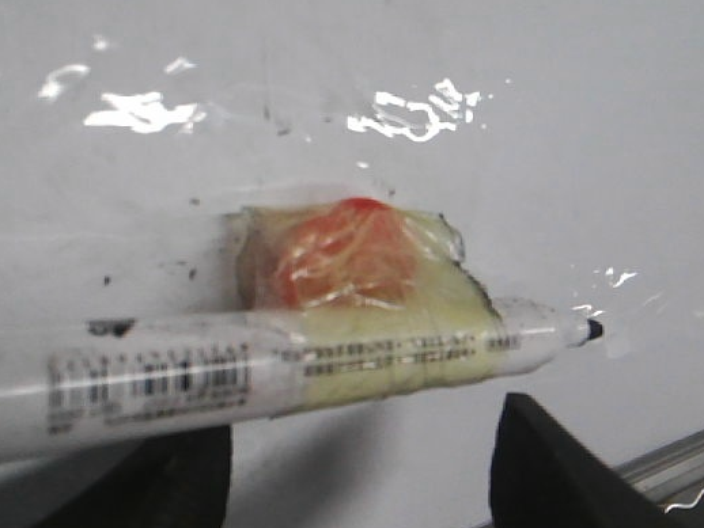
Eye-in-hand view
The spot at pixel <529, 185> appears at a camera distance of 0.153 m.
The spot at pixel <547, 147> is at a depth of 0.152 m.
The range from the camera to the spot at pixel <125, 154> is 0.103 m.
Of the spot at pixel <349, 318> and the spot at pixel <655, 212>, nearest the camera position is the spot at pixel <349, 318>.
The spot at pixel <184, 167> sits 0.108 m from the camera.
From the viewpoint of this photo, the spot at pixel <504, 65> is 0.137 m away.
